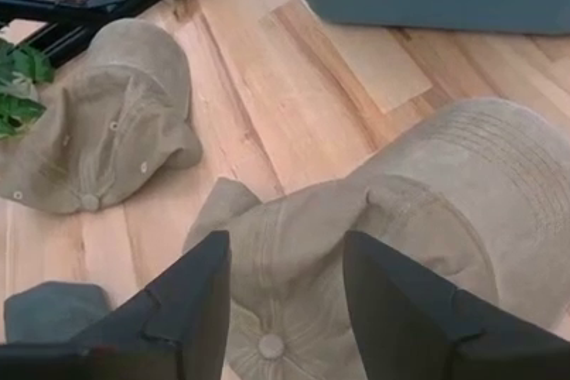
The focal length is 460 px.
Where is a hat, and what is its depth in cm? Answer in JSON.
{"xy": [112, 133], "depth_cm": 40.5}
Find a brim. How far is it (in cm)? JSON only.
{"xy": [485, 154], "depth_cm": 25.1}
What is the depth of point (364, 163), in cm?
33.1
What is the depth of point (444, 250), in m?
0.226
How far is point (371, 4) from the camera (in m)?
0.339
